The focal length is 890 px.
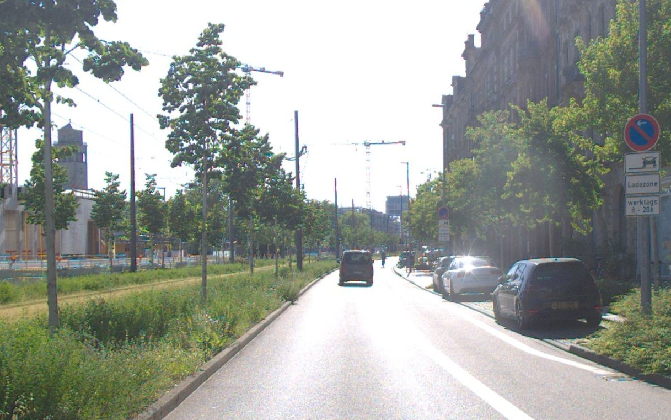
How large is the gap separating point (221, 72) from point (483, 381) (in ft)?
34.5

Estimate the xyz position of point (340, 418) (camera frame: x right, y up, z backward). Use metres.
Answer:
(0.05, -1.89, -8.40)

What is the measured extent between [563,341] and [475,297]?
14.6m

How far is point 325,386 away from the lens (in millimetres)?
10548

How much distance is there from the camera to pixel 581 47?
20.5 meters

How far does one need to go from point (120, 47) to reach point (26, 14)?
1113mm

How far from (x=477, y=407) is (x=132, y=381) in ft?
11.5

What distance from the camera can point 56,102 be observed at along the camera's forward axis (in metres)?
9.42

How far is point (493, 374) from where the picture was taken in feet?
38.2

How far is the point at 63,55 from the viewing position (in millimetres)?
9223

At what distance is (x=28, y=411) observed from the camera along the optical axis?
750 cm

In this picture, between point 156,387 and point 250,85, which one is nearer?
point 156,387

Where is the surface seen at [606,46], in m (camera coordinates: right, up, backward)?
(6.19, 3.57, -20.27)

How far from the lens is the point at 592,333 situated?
16489 millimetres

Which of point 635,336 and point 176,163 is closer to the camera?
point 635,336

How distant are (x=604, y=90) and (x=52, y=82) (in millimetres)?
13173

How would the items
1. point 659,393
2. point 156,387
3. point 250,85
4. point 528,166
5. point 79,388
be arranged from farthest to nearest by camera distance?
point 528,166
point 250,85
point 659,393
point 156,387
point 79,388

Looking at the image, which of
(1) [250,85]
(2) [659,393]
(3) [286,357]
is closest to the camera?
(2) [659,393]

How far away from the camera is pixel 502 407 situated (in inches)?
358

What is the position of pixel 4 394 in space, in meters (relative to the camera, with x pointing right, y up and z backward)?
(-2.74, -1.46, -7.42)

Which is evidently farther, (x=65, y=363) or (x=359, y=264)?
(x=359, y=264)

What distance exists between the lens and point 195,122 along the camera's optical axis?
1868 centimetres

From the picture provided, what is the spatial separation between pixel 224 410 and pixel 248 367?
3368 mm
